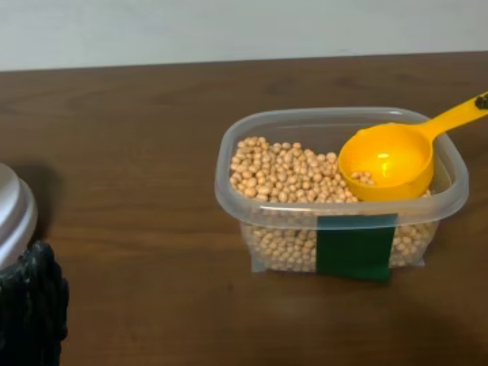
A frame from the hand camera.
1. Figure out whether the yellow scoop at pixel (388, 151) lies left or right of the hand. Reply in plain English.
To bring the tool in line with the yellow scoop at pixel (388, 151), nudge it right.
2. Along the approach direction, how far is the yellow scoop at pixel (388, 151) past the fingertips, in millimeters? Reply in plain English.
Depth-wise, along the approach, the yellow scoop at pixel (388, 151) lies in front of the fingers by 220mm.
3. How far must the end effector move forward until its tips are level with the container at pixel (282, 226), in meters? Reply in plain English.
Only counting the approach direction, the container at pixel (282, 226) is forward of the fingertip plane by 0.134m.
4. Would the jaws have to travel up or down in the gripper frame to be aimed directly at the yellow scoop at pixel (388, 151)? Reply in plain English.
In the tool frame, pointing straight at the yellow scoop at pixel (388, 151) requires the gripper to move down.
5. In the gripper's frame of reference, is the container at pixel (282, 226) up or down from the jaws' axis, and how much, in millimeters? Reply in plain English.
For the arm to point straight at the container at pixel (282, 226), its up/down shift in the end effector's frame is 84mm down.
